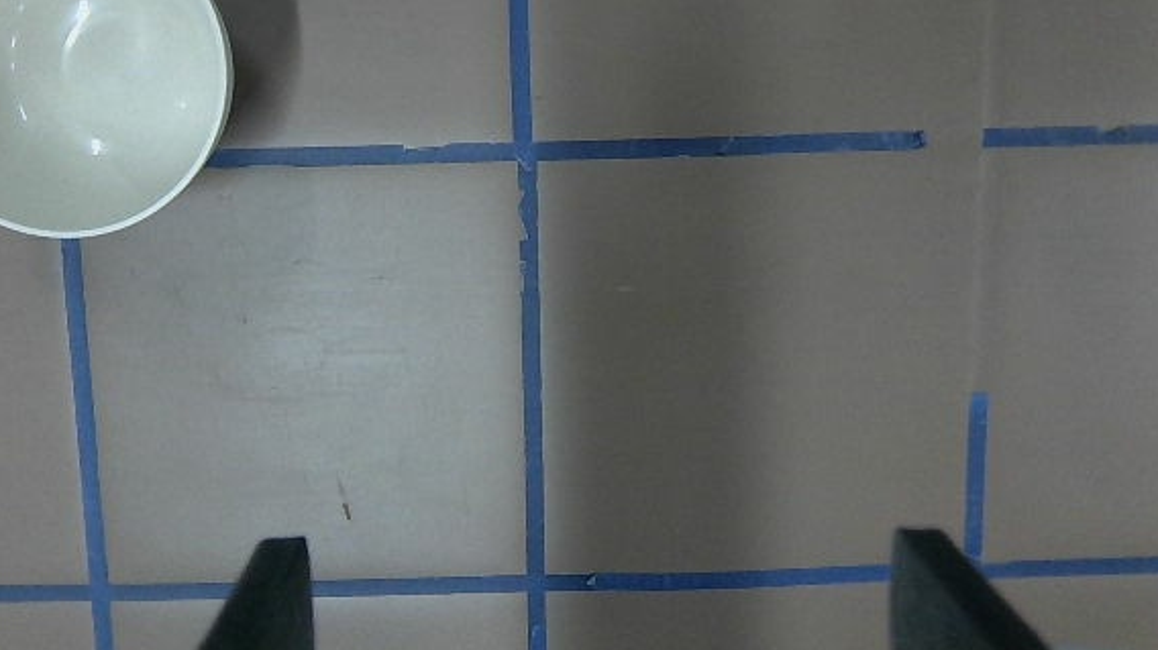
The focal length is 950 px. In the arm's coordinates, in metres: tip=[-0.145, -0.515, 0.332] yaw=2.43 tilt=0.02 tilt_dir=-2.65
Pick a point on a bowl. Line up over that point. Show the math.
Bowl: pixel (60, 47)
Going straight down, the gripper lands at: (545, 261)
Error right in the image ≈ -0.244 m
Error up in the image ≈ 0.116 m
Image right, in the arm's axes = (cos(yaw), sin(yaw)) = (cos(2.43), sin(2.43)) = (-0.757, 0.653)
Image up, in the arm's axes = (-sin(yaw), cos(yaw)) = (-0.653, -0.757)
Move = error right · image right + error up · image up = -0.244 · (-0.757, 0.653) + 0.116 · (-0.653, -0.757) = (0.109, -0.247) m
New position = tip + move = (-0.145, -0.515) + (0.109, -0.247) = (-0.036, -0.762) m
Length of the move = √(0.109² + (-0.247)²) = 0.270 m
Already lined up (within 0.02 m)? 0.270 ≥ 0.02, so no
